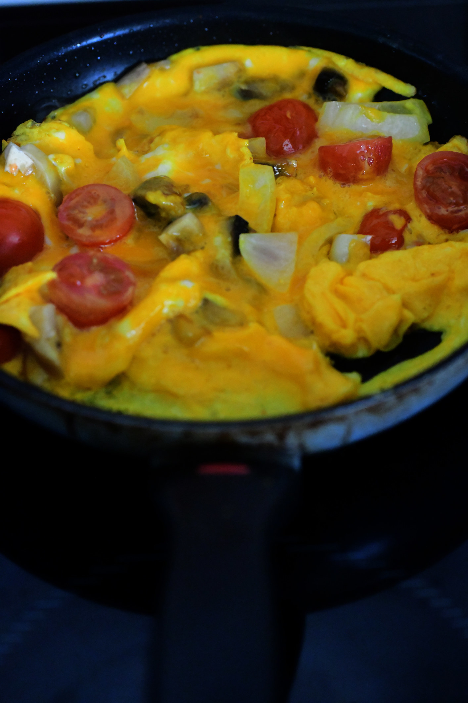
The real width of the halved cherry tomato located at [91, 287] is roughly 3 cm.
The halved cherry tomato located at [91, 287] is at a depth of 29 cm.
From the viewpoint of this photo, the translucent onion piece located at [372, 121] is 36 cm away.
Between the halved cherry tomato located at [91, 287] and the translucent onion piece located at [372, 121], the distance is 14 cm.
